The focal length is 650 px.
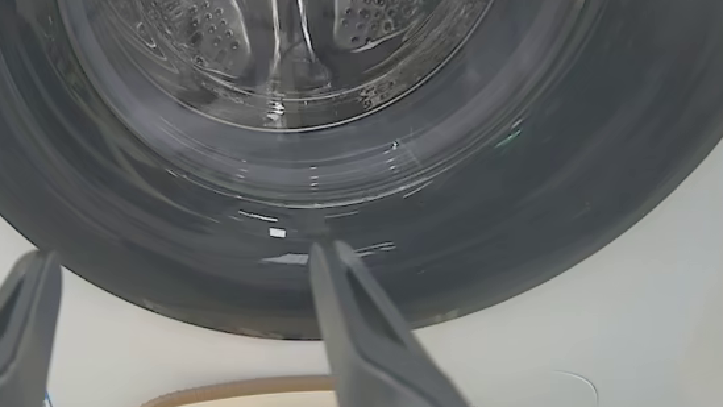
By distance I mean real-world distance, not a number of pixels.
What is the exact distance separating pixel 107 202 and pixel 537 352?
1.151 ft

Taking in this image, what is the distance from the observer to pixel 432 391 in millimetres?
82

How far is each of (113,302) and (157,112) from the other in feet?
0.480

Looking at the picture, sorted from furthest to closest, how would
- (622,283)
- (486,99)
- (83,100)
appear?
(622,283) > (486,99) > (83,100)

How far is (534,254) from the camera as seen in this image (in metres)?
0.434

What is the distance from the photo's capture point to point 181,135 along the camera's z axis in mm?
423

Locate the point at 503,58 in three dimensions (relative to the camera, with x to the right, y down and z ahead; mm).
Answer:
(83, -89, 432)

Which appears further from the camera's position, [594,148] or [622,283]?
[622,283]

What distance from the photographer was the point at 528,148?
0.416 m

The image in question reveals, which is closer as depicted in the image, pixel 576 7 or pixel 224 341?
pixel 576 7

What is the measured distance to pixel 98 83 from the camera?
1.242 ft

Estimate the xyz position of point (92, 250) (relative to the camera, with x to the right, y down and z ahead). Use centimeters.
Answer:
(-17.0, 3.2, 39.0)

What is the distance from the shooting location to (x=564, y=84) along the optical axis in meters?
0.404

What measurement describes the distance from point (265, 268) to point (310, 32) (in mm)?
156

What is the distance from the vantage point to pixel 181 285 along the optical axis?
0.413 m

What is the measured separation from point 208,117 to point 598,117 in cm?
23.0

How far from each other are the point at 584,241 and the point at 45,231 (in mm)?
328

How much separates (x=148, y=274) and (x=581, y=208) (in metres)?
0.264

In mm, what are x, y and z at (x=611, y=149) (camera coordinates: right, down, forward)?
(134, -30, 410)

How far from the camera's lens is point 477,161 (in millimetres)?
421

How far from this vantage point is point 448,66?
44.5 cm

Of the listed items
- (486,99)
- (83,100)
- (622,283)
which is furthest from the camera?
(622,283)
